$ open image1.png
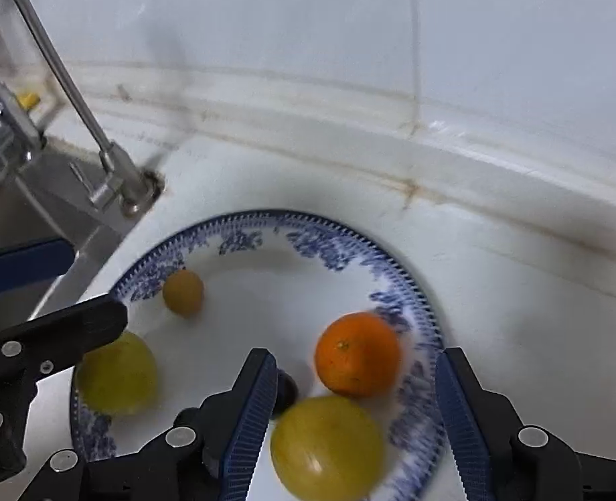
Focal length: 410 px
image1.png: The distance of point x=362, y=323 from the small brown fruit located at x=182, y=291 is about 4.3 inches.
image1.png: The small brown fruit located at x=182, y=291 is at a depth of 9.2 inches.
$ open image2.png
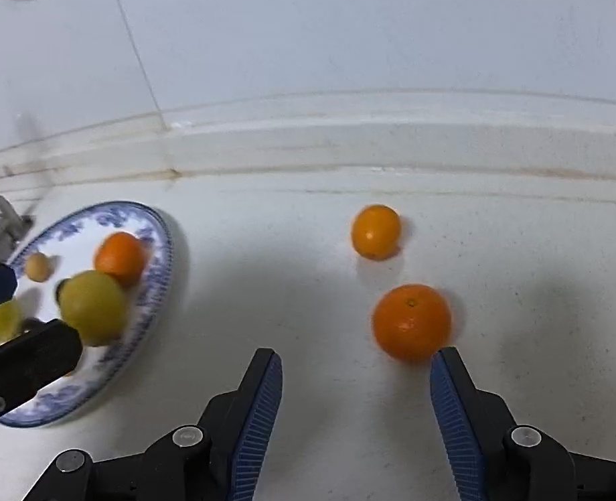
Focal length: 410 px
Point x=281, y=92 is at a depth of 12.4 inches.
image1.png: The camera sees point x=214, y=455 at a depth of 2.9 inches.
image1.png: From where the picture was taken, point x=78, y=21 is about 13.4 inches away.
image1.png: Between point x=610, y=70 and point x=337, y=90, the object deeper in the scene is point x=337, y=90.
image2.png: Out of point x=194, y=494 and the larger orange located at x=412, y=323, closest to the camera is point x=194, y=494.
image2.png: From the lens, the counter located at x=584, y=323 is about 7.6 inches away.
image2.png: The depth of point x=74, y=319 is 8.9 inches.
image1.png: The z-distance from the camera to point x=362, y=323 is 7.4 inches.
